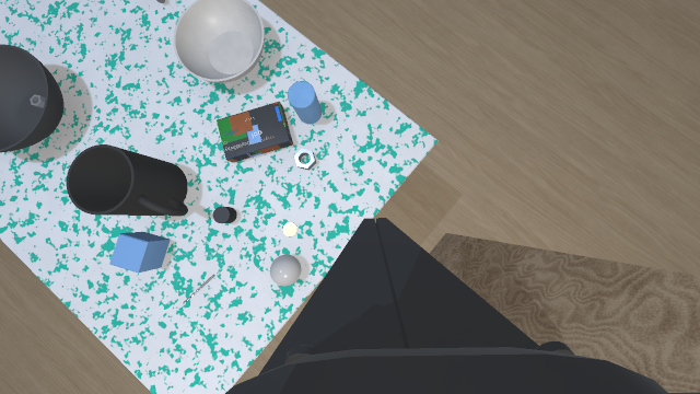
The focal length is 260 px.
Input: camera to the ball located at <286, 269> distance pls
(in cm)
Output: about 32.1 centimeters
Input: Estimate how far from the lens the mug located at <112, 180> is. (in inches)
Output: about 13.4 inches
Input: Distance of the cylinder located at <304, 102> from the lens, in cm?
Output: about 31.9 centimeters
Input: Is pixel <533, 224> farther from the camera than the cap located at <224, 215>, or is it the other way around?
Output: pixel <533, 224>
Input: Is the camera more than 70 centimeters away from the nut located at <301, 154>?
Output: no
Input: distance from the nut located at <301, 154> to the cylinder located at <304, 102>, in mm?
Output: about 73 millimeters
